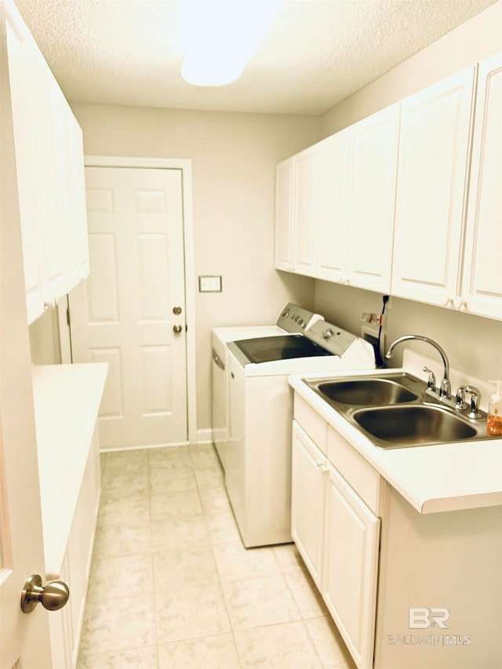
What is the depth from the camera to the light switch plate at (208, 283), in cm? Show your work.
Edges: (198, 284), (222, 284)
True size across the line of sight ≈ 17.6 cm
Apparent size = 222 − 198 = 24 px
Focal length ≈ 490 px
Depth = focal length × true size / apparent size = 490 × 17.6 / 24 = 359.3 cm
